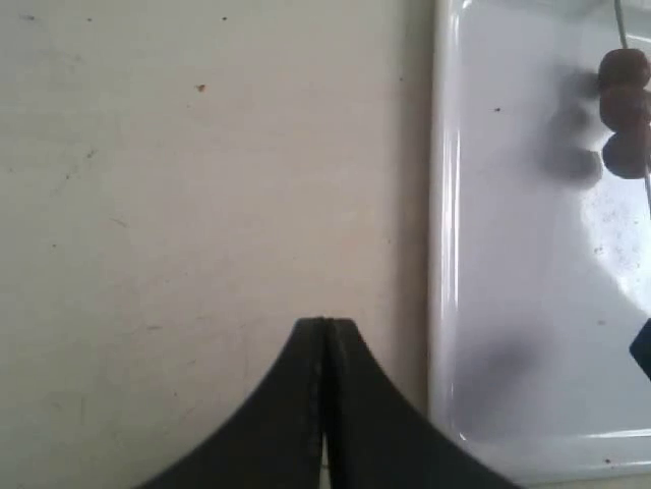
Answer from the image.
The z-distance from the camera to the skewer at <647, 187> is 0.29 meters.
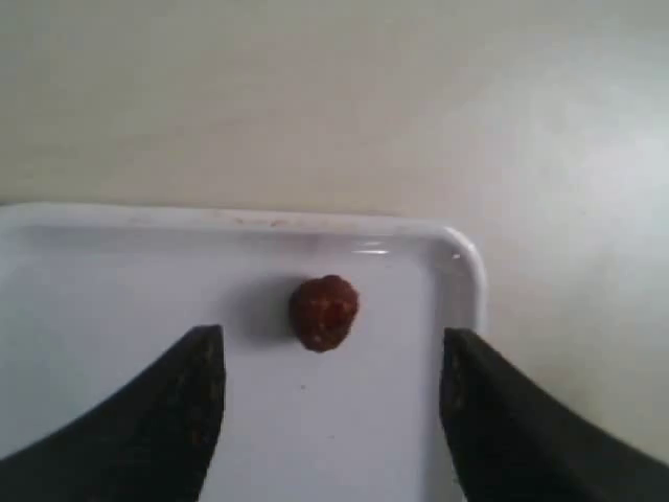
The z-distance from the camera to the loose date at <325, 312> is 0.17 meters.
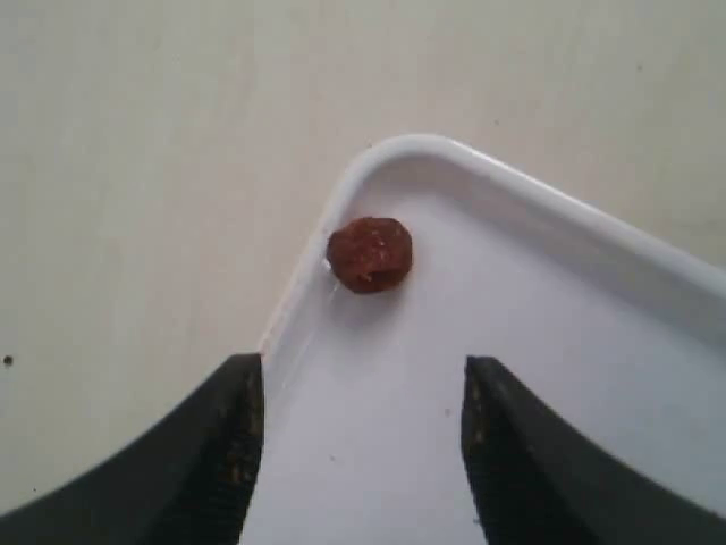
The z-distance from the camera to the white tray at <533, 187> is 0.17 meters.
